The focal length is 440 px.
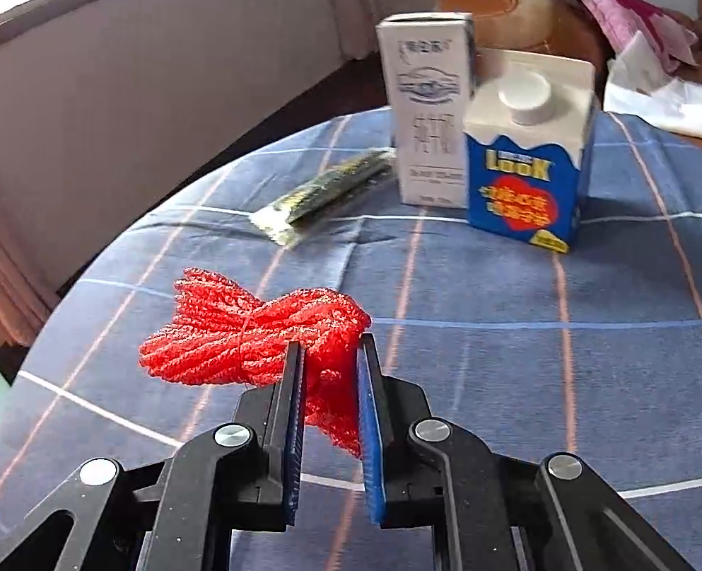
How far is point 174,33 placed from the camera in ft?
4.194

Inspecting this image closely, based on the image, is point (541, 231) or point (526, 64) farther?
point (541, 231)

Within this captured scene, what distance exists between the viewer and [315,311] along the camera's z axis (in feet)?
0.429

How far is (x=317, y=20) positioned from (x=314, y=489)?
2.313m

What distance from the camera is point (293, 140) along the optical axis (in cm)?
39.9

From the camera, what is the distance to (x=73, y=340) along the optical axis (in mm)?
247

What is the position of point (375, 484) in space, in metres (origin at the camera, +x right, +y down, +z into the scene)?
(0.005, 0.037, 0.075)

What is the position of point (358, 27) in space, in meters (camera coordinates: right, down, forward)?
(0.057, -1.413, 2.114)

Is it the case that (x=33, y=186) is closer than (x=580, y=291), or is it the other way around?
(x=580, y=291)

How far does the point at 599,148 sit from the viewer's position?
306 millimetres

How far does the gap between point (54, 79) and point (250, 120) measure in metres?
0.926

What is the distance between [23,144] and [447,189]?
1221 millimetres

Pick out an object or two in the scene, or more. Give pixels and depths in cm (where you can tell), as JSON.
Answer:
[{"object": "blue LOOK carton", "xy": [528, 152], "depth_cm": 22.1}, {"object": "white milk carton", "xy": [428, 110], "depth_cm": 25.5}, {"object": "red mesh net", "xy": [244, 344]}, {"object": "blue checked tablecloth", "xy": [612, 380], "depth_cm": 17.9}, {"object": "dark flat wrapper", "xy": [329, 196], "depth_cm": 30.7}]

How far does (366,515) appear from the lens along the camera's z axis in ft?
0.527

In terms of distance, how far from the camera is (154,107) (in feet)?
4.307

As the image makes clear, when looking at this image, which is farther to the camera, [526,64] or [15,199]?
[15,199]

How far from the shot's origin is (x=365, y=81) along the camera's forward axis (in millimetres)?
2264

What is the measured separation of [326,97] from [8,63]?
5.271 feet
